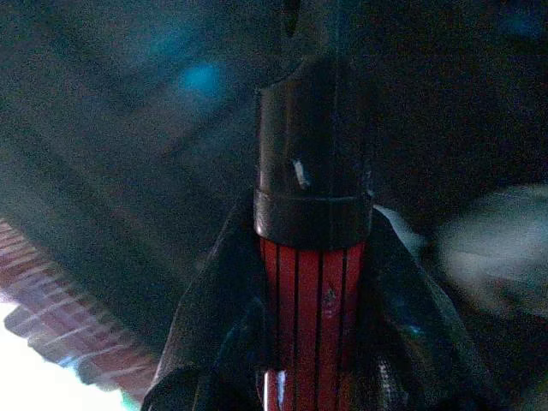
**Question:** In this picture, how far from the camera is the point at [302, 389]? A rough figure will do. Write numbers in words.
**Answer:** Three inches.

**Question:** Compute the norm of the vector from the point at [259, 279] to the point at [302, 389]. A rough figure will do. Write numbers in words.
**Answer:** One inch.

